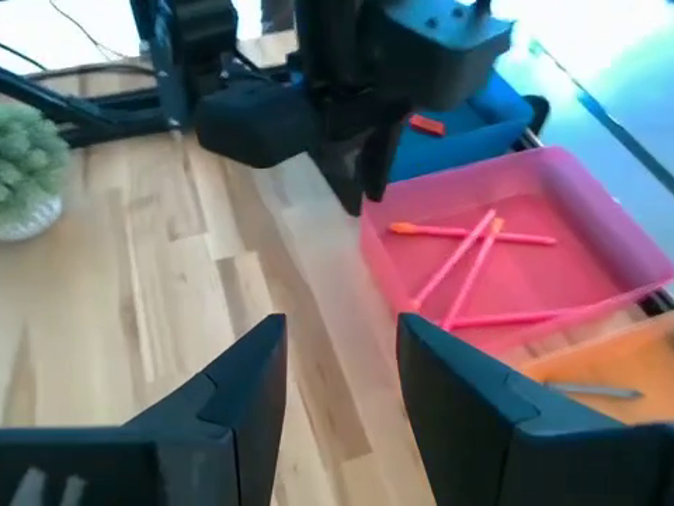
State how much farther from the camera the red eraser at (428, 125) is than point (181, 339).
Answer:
0.190 meters
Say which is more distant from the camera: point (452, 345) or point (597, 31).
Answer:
point (597, 31)
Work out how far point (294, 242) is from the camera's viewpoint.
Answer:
0.507 meters
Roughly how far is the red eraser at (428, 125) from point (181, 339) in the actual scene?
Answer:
0.418 meters
